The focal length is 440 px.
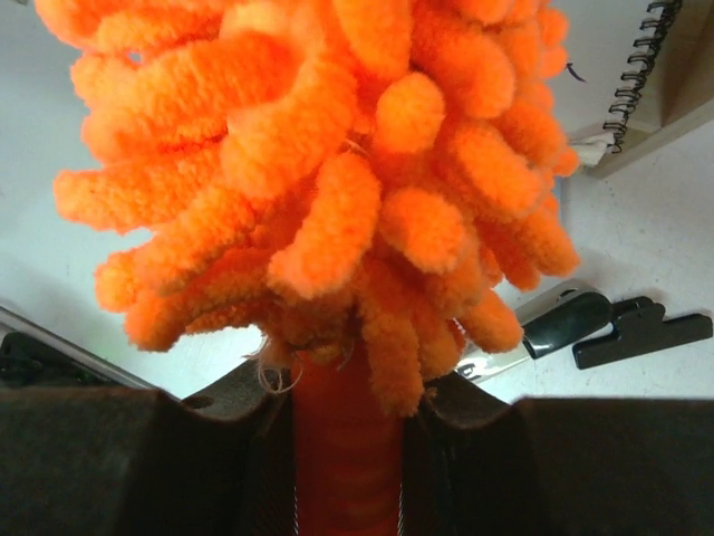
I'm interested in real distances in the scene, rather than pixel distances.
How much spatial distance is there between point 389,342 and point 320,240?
0.022 metres

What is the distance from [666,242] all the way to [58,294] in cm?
55.9

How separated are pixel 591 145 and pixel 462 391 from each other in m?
0.188

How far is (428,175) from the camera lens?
0.071 metres

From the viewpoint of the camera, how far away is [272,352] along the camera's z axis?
0.086m

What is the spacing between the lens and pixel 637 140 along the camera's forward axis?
0.253 metres

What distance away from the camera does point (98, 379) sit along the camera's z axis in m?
0.429

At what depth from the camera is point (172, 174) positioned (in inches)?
2.49

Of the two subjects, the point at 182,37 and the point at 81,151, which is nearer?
the point at 182,37

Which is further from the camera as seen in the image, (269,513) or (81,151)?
(81,151)

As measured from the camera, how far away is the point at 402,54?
0.201 ft

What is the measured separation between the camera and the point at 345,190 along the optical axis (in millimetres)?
63

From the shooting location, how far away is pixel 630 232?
1.147ft

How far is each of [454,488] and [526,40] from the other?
67 millimetres

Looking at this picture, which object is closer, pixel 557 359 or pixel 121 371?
pixel 557 359

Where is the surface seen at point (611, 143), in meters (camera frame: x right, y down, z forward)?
(0.126, -0.064, 0.216)

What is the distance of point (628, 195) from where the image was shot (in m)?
0.349

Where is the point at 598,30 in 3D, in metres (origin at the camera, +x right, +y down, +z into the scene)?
(0.123, -0.122, 0.222)

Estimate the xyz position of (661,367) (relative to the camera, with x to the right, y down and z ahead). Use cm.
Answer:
(24.2, 7.5, 34.8)

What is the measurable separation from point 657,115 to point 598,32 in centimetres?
5.4

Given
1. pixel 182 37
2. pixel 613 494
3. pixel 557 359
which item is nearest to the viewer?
pixel 613 494

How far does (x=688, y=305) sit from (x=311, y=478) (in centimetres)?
36.9

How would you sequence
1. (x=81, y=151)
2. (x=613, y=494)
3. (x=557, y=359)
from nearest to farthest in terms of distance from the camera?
(x=613, y=494) → (x=557, y=359) → (x=81, y=151)
